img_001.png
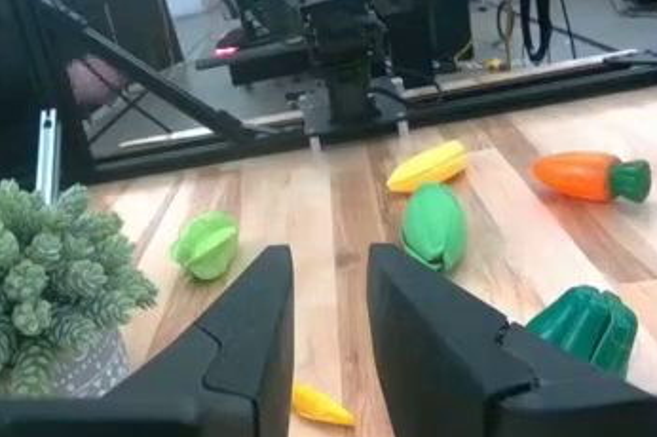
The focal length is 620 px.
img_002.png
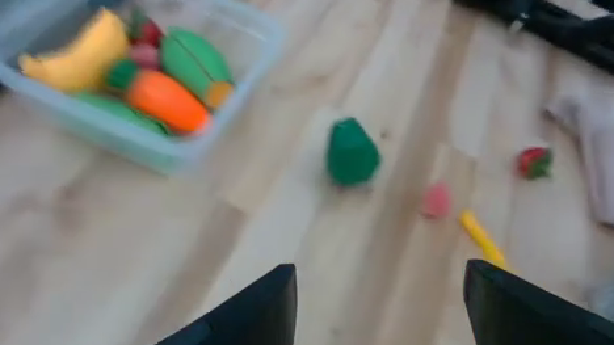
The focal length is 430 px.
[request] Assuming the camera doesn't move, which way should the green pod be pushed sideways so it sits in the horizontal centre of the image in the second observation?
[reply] right
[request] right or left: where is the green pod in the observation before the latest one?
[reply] right
